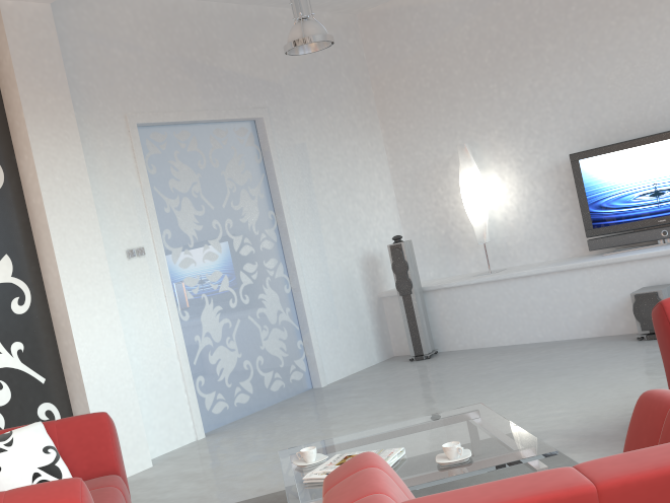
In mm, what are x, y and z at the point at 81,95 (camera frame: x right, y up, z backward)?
(-1850, 1136, -6548)

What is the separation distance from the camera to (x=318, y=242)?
27.4 ft

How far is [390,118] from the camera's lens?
9295mm

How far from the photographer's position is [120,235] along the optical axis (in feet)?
21.7

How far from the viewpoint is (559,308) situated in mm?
7802

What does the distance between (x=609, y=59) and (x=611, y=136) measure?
664 millimetres

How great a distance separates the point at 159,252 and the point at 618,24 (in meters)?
4.33

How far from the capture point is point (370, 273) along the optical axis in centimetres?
888

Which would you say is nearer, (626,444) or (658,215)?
(626,444)

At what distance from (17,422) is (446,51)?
17.4 feet

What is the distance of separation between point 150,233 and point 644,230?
4.09m

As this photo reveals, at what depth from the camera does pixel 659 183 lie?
747 centimetres

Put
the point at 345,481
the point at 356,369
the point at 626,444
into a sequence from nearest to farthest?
the point at 345,481 < the point at 626,444 < the point at 356,369

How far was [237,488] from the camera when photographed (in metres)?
5.22

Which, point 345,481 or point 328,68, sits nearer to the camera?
point 345,481

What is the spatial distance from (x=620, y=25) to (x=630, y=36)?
13cm

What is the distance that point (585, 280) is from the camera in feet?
25.0

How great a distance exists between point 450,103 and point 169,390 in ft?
13.2

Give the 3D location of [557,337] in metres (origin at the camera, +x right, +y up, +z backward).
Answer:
(1.94, -0.75, -7.85)

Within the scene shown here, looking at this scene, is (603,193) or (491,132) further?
(491,132)

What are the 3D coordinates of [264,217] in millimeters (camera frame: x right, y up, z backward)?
(-629, 301, -7966)

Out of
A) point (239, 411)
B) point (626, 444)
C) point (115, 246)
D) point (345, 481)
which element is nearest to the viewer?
point (345, 481)

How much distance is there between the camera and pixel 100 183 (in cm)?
656
